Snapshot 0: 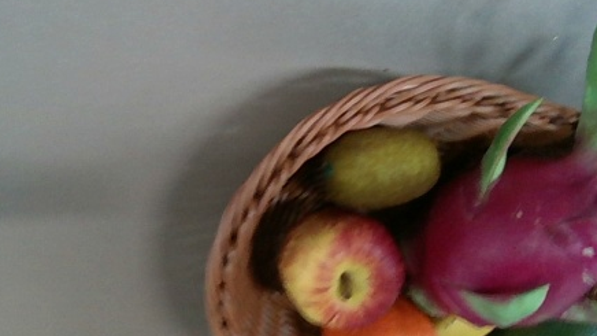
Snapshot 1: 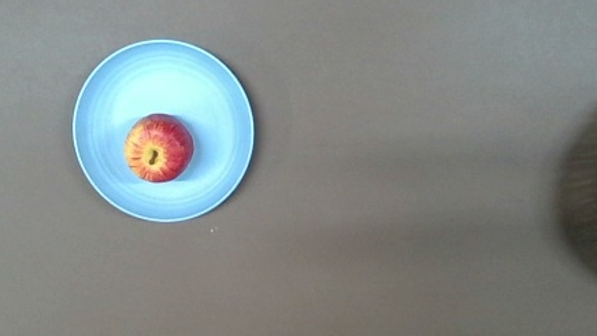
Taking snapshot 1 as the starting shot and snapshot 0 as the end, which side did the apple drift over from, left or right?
Left

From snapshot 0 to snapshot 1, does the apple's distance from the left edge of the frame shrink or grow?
Shrink

